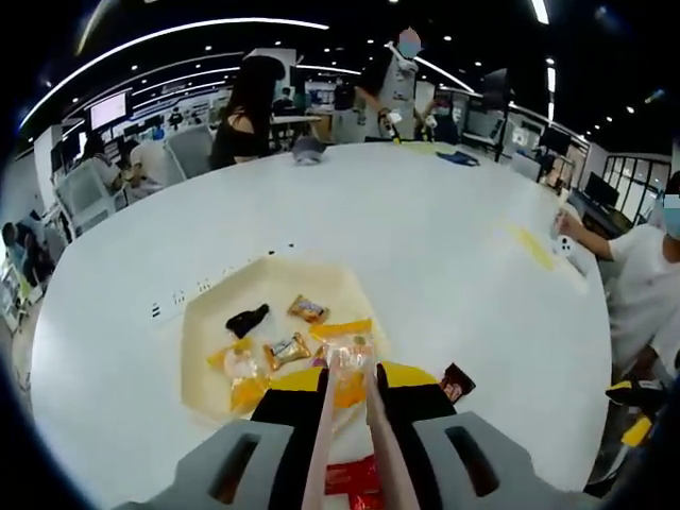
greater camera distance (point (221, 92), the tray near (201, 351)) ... point (221, 92)
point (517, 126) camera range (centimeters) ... 346.4
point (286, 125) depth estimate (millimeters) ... 3169
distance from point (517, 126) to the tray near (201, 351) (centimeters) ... 630.4
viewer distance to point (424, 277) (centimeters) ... 30.4
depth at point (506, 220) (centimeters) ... 48.8
